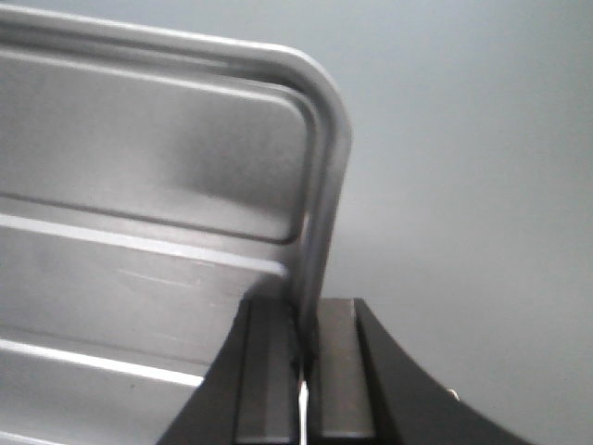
camera-to-spot at [125, 133] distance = 11.1 cm
camera-to-spot at [187, 148] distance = 11.0 cm
camera-to-spot at [156, 423] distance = 14.5 cm
camera-to-spot at [258, 392] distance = 7.8 cm
camera-to-spot at [2, 171] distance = 11.7 cm
